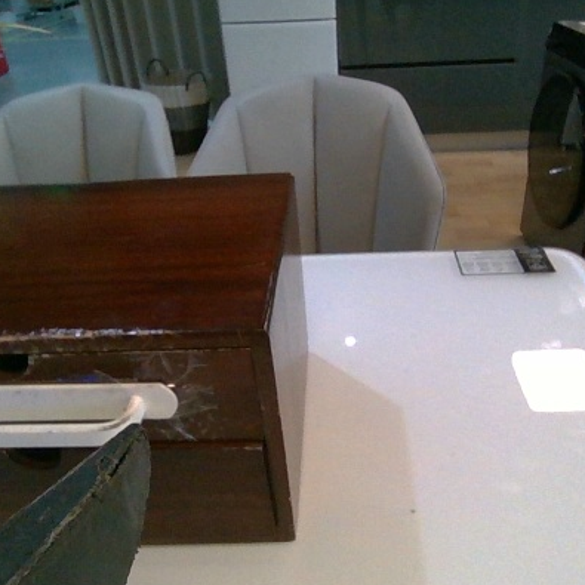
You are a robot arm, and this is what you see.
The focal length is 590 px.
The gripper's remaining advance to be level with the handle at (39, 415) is 0.22 m.
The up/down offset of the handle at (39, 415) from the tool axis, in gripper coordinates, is 0.18 m down.
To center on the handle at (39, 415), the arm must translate left.
